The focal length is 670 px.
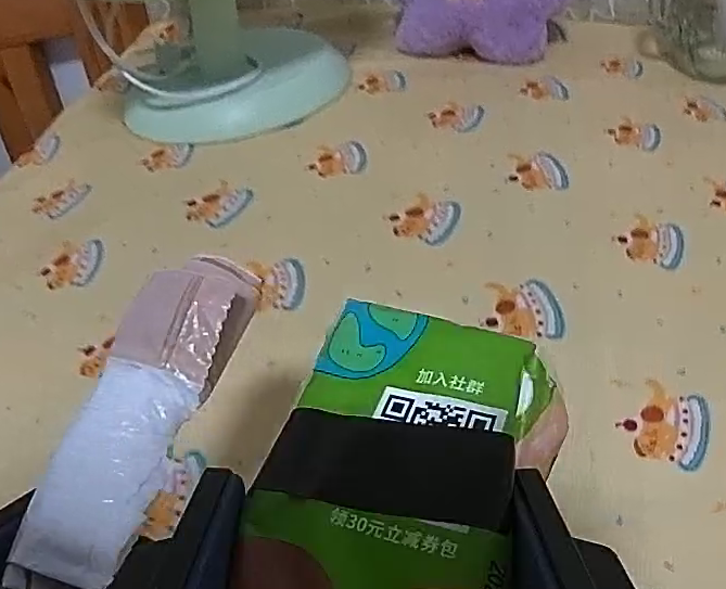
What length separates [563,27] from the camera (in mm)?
546

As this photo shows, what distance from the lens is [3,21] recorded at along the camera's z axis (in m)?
0.613

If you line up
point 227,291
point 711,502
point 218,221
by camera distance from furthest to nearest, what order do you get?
point 218,221
point 711,502
point 227,291

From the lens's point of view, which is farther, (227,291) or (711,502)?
(711,502)

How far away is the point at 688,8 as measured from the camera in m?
0.435

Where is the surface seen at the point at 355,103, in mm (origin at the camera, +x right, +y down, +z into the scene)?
(-5, -133, 452)

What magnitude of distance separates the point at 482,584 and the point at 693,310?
22.6 centimetres

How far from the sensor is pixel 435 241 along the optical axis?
1.075 ft

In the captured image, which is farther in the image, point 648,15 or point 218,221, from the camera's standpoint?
point 648,15

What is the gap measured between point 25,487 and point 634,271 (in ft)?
0.933

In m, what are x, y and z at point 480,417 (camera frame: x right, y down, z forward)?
(0.020, 0.021, 0.114)

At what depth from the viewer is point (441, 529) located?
0.335 ft

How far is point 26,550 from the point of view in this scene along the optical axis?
0.375ft

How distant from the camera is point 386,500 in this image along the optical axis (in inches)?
4.22

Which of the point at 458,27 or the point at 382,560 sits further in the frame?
the point at 458,27

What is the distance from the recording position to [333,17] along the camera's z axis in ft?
1.854

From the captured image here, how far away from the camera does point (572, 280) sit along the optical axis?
29.7 cm

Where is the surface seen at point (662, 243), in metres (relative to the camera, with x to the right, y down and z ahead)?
(0.150, -0.027, 0.312)

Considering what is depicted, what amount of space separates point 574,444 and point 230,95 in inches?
12.78

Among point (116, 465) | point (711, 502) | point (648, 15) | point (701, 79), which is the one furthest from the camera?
point (648, 15)

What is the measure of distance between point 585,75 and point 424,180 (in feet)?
0.636

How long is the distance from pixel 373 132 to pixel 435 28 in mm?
131

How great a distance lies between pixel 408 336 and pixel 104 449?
6.7 centimetres
